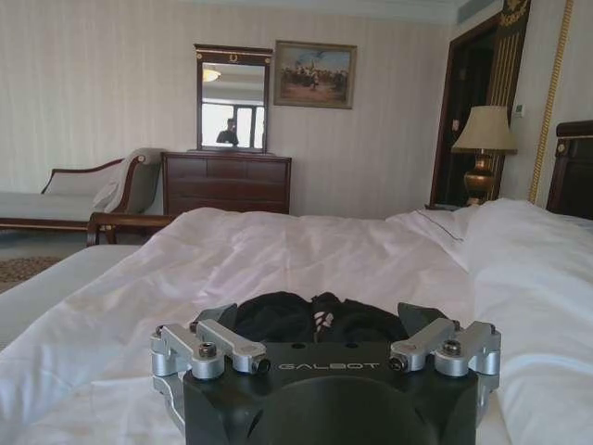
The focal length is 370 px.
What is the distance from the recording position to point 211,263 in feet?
3.443

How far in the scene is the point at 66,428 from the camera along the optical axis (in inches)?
17.66

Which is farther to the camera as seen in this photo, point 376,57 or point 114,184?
point 376,57

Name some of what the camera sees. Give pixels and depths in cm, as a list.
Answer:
- shirt (315, 319): 65.9 cm

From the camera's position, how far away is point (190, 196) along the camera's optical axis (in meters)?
3.308

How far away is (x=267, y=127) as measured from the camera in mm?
3698

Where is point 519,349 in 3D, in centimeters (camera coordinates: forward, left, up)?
(48.1, -29.3, -16.3)

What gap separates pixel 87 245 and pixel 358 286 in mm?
1492

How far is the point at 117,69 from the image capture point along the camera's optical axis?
11.437 feet

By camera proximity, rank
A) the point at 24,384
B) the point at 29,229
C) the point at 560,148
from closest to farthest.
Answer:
the point at 24,384 → the point at 560,148 → the point at 29,229

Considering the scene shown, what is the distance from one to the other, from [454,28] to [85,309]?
4063 mm

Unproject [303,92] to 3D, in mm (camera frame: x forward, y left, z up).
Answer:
(3648, -51, 1353)

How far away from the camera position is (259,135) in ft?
12.100

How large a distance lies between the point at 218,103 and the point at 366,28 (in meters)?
1.638

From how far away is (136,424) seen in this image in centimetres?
45.3

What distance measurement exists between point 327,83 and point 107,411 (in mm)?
3631

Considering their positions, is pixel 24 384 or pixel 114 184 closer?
pixel 24 384

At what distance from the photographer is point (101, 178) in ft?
11.606
